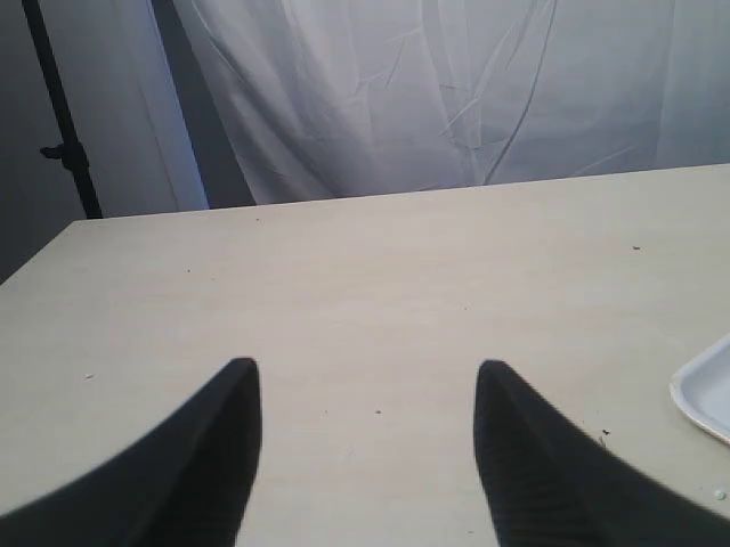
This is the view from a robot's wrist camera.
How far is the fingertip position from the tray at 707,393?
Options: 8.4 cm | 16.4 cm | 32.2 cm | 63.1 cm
32.2 cm
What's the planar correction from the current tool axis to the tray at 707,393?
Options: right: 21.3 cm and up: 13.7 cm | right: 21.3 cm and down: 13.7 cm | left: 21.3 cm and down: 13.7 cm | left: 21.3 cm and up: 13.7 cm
right: 21.3 cm and down: 13.7 cm
